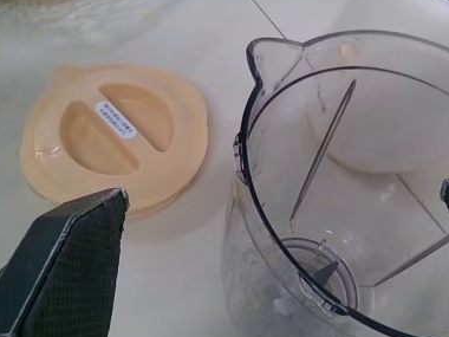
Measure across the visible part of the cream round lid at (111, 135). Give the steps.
Actual size ≈ 12.7 cm
Endpoints: (27, 120), (205, 153)
Size in pixels = √((205 − 27)² + (153 − 120)²) = 181 px
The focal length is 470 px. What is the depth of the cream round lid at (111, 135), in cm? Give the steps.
Depth = focal length × actual size ÷ size in pixels = 470 × 12.7 ÷ 181 = 33.0 cm
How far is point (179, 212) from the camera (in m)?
0.328
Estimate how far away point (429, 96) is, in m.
0.208
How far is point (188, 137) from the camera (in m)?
0.346
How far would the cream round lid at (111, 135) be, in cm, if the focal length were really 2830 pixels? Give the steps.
Depth = focal length × actual size ÷ size in pixels = 2830 × 12.7 ÷ 181 = 198.6 cm
